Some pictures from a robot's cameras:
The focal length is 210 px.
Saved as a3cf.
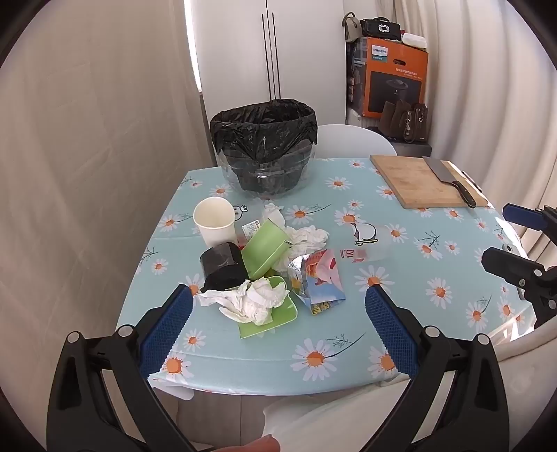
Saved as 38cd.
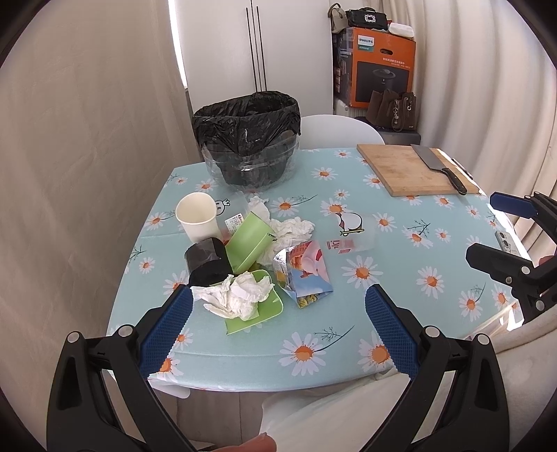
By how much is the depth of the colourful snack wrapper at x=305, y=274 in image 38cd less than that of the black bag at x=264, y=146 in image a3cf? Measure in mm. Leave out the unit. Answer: 83
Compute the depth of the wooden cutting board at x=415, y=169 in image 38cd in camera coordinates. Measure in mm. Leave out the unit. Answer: 503
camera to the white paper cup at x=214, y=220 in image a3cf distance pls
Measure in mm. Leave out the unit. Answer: 348
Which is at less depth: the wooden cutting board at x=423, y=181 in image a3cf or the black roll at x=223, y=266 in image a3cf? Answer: black roll
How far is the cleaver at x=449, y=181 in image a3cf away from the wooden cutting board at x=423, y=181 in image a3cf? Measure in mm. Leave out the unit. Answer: 106
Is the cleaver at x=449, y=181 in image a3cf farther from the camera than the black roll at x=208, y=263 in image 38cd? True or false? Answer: True.
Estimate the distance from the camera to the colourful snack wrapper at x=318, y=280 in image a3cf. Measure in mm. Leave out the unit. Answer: 304
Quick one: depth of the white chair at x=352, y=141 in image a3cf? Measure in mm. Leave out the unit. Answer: 679
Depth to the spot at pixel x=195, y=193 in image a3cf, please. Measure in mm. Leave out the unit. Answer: 549
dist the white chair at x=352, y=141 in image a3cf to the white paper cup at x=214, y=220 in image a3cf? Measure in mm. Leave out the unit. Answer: 570
